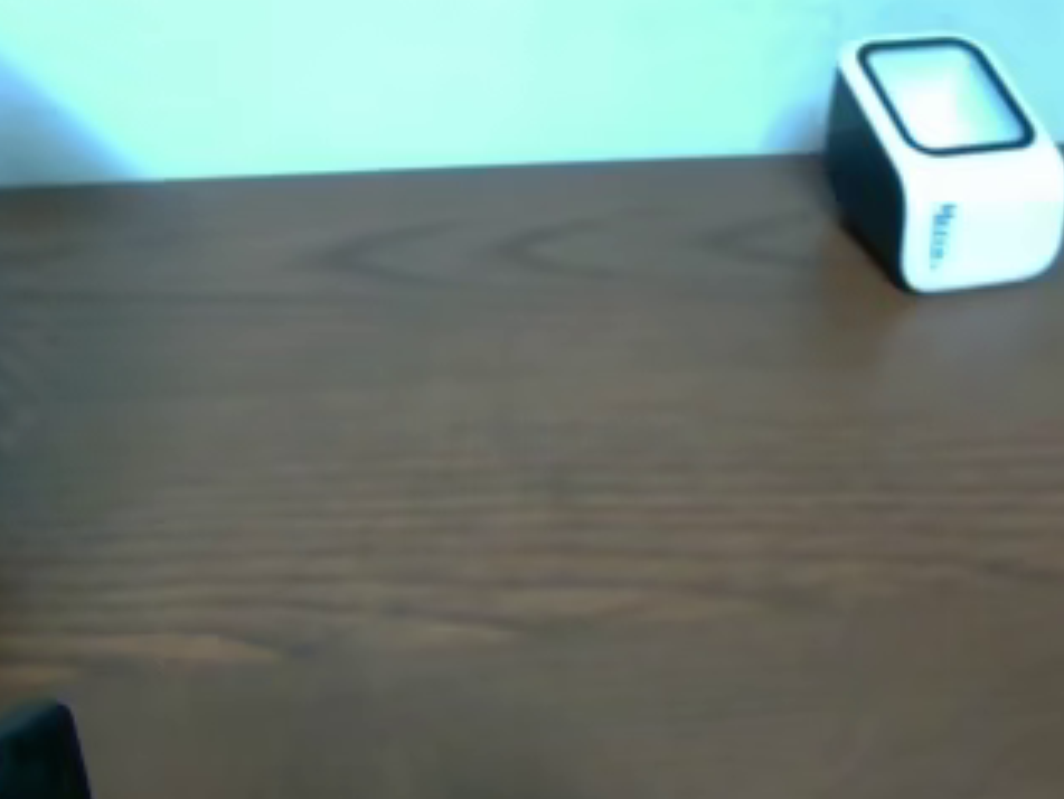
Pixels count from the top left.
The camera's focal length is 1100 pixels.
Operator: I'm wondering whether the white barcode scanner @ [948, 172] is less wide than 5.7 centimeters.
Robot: no
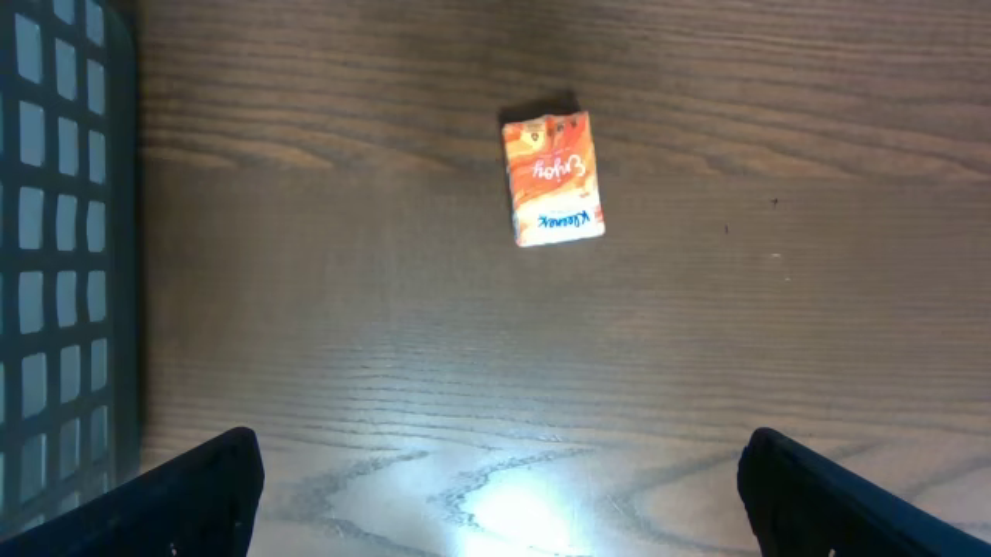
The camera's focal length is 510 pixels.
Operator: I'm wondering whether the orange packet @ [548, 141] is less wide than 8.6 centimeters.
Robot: yes
